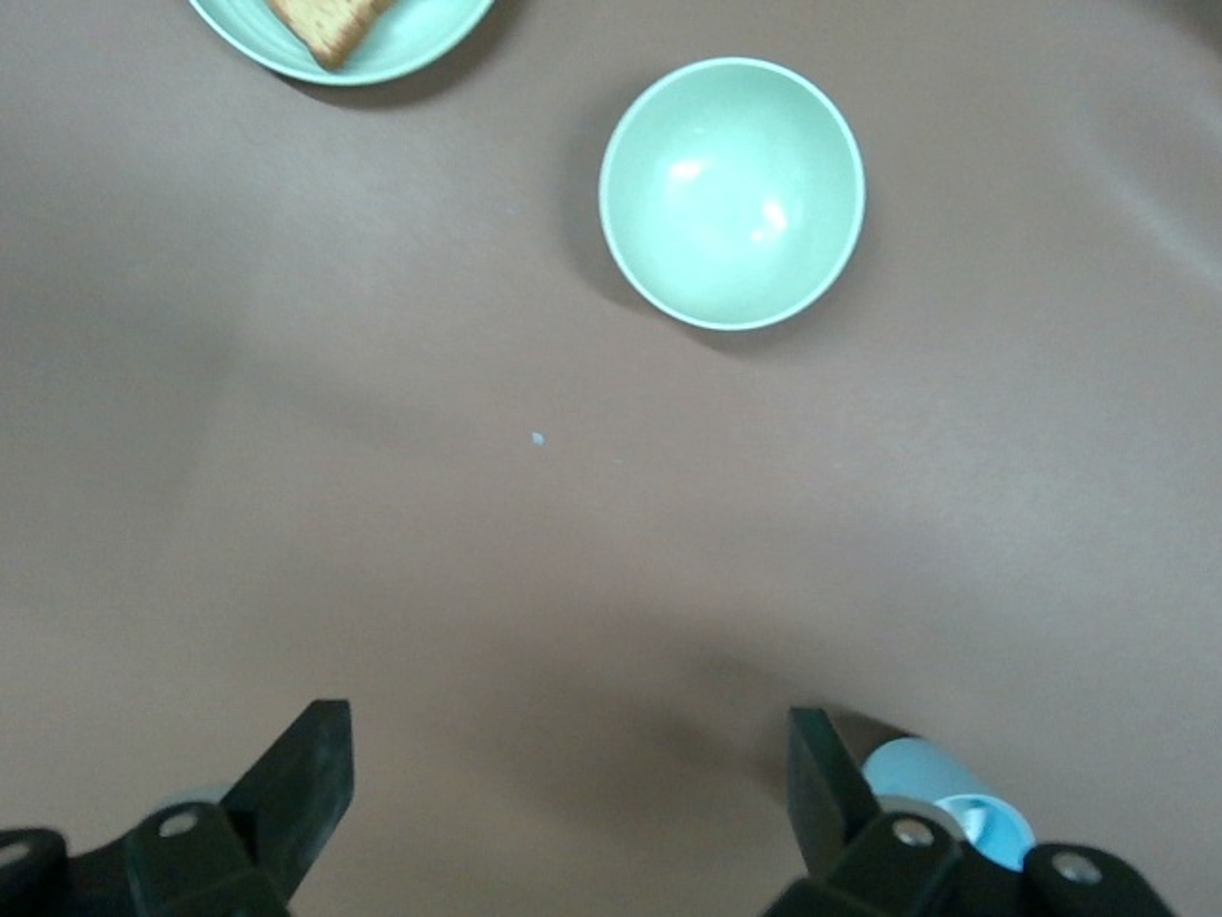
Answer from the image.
**Question:** To centre the sky-blue cup, which direction would be productive to pan, left or right?
(A) left (B) right
**Answer:** (B) right

**Question:** Which side of the photo is the sky-blue cup on, right or left?
(A) left (B) right
**Answer:** (B) right

